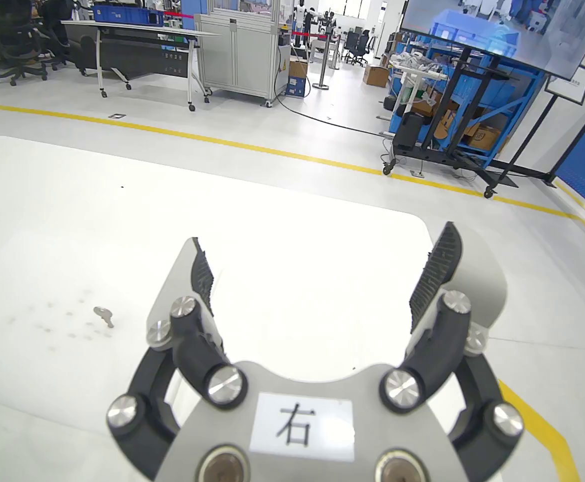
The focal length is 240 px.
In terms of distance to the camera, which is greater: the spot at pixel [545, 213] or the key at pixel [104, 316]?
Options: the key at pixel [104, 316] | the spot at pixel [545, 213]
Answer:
the spot at pixel [545, 213]
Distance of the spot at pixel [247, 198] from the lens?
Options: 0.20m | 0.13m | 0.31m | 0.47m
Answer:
0.47m
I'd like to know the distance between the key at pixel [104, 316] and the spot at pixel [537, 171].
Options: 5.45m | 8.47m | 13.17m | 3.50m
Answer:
3.50m
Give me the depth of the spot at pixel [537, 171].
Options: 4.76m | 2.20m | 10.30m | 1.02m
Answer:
2.20m
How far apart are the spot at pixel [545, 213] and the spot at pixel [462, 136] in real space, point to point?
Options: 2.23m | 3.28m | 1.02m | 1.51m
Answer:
1.02m
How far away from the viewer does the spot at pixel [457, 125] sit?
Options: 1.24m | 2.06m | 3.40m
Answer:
2.06m
